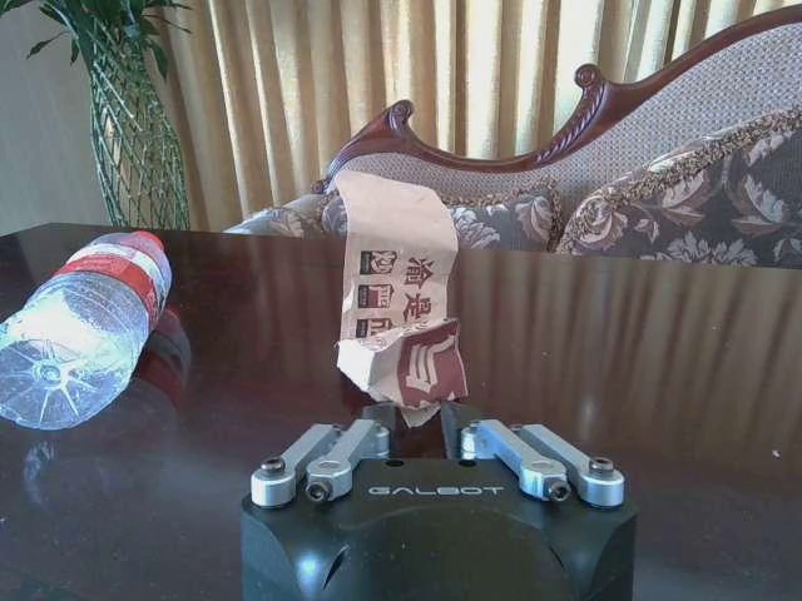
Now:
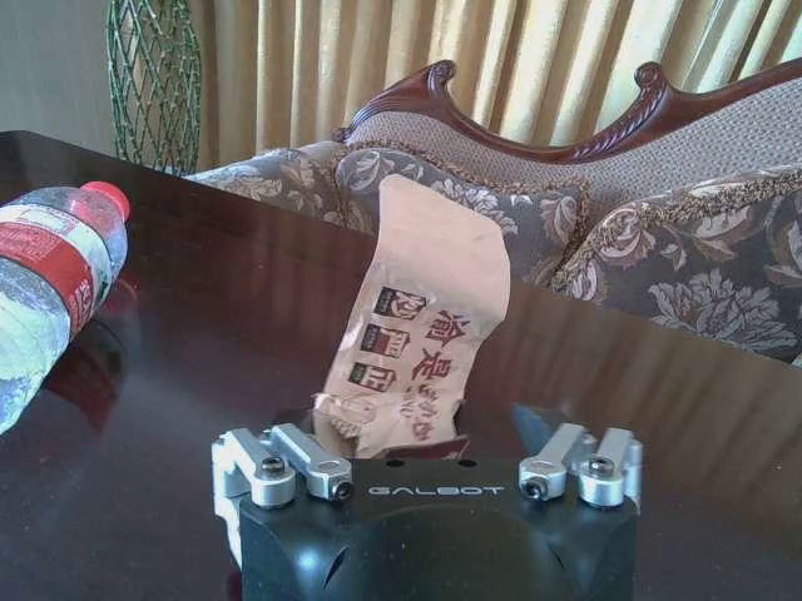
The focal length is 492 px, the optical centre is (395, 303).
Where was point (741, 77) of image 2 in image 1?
[672, 59]
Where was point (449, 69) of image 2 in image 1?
[406, 108]
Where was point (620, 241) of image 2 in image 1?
[596, 226]
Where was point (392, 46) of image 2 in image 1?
[351, 100]
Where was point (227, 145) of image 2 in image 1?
[215, 219]
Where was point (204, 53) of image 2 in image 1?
[182, 140]
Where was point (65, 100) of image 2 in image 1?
[60, 209]
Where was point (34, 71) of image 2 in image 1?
[29, 189]
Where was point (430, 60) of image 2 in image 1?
[388, 104]
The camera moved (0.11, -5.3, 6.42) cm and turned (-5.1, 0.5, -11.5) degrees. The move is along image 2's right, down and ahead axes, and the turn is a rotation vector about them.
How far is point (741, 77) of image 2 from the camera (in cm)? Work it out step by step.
Same point in image 1: (672, 59)
Lens distortion: small
Corrected for the turn = (672, 59) rotated by (5.1, -0.5, 11.5) degrees = (728, 67)
Parallax in x = 728 − 741 = -13 px
Pixels from centre = 728 − 395 = 333 px
Depth = (focal length × move right − pixels from centre × move ahead) ÷ parallax = (492 × 0.11 − 333 × 6.42) ÷ (-13) = (54.12 − 2137.86) ÷ (-13) = -2083.74 ÷ (-13) = 160.3 cm
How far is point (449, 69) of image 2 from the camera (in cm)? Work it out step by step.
Same point in image 1: (406, 108)
Lens distortion: small
Corrected for the turn = (406, 108) rotated by (5.1, -0.5, 11.5) degrees = (447, 62)
Parallax in y = 62 − 69 = -7 px, too small to triangulate
Depth ≈ 146.0 cm
